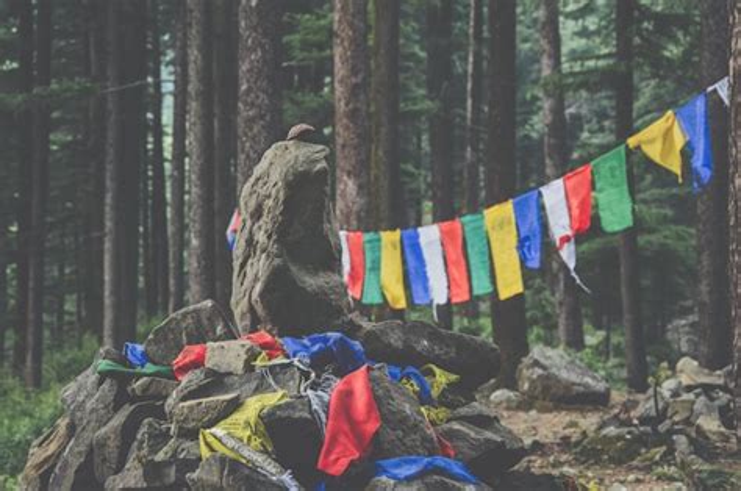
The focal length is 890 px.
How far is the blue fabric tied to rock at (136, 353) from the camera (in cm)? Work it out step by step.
Edges: (124, 355), (147, 355)
Physical span ~ 20.8 cm
Span in the image = 147 - 124 = 23 px
Depth = focal length * physical span / span in the image = 890 * 20.8 / 23 = 804.9 cm
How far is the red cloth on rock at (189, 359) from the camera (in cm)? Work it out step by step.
Edges: (172, 369), (206, 348)
Physical span ~ 33.7 cm
Span in the image = sqrt((206 - 172)**2 + (369 - 348)**2) = 40 px
Depth = focal length * physical span / span in the image = 890 * 33.7 / 40 = 749.8 cm
